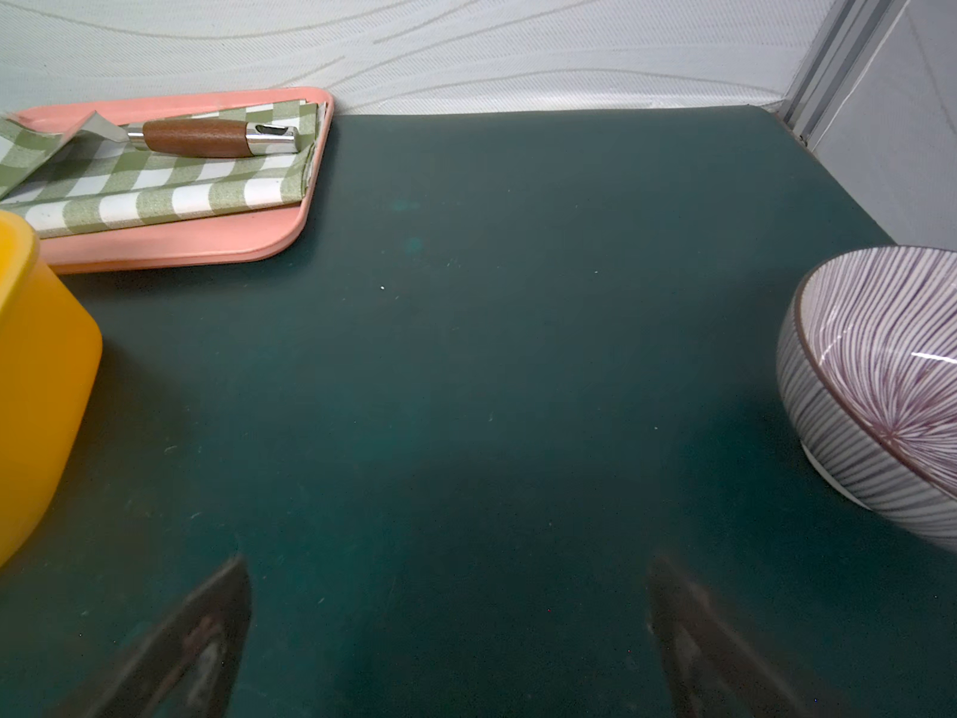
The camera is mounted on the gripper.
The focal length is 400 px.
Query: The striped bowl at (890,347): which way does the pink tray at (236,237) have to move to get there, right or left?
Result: right
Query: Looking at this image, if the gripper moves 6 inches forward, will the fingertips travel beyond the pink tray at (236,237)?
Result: No
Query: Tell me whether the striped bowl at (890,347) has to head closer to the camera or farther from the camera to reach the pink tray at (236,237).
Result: farther
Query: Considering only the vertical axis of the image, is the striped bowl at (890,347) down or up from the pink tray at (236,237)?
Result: down
